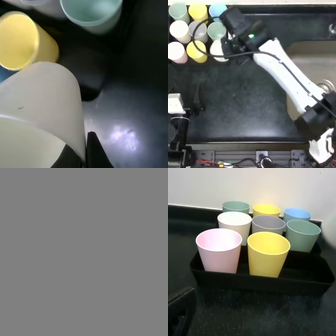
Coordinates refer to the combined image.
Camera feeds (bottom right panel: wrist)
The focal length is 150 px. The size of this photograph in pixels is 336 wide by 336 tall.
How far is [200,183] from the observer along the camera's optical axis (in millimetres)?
471

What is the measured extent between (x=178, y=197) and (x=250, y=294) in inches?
16.21

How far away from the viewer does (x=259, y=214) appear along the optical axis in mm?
410

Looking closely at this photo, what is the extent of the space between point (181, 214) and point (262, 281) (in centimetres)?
39.6

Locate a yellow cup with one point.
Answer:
(268, 254)

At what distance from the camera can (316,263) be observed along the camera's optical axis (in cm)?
32.9

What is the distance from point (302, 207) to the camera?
1.553 feet

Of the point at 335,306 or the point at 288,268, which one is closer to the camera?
the point at 335,306

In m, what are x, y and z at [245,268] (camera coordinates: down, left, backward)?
(0.038, 0.013, -0.336)

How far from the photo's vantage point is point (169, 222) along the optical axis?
516 millimetres

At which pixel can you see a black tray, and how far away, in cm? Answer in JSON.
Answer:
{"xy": [263, 284], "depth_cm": 27.3}

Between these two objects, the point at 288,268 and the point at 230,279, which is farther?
the point at 288,268

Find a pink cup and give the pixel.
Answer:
[219, 249]

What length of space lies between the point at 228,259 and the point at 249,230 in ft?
0.408

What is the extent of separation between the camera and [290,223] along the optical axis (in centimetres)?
38.0

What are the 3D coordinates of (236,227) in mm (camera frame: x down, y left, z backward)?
(-51, 34, -325)

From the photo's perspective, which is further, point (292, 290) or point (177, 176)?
point (177, 176)

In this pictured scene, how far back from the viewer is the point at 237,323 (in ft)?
0.759

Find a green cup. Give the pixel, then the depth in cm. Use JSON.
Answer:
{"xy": [303, 235], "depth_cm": 32.1}

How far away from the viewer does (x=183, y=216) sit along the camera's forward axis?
520 mm

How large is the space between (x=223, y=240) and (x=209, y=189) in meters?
0.262
